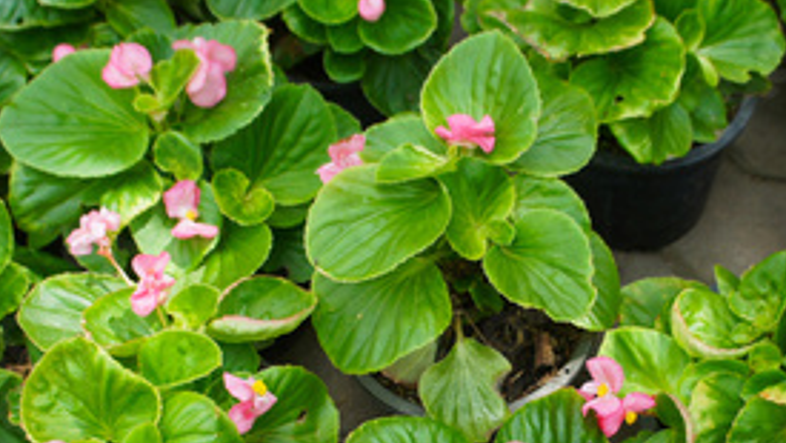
Input: Depth of the black plastic pot at (653, 190) from the viewer?
Output: approximately 93.1 cm
